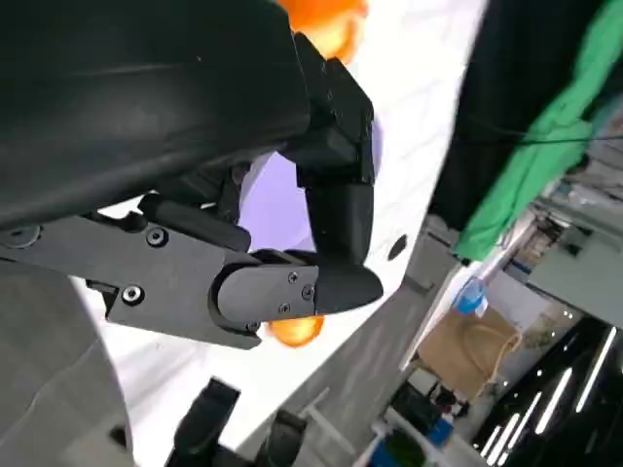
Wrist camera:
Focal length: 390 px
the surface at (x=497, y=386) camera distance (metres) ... 5.32
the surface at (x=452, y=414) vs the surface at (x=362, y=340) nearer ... surface at (x=362, y=340)
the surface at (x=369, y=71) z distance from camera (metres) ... 0.36
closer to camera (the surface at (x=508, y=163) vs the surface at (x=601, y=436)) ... surface at (x=508, y=163)
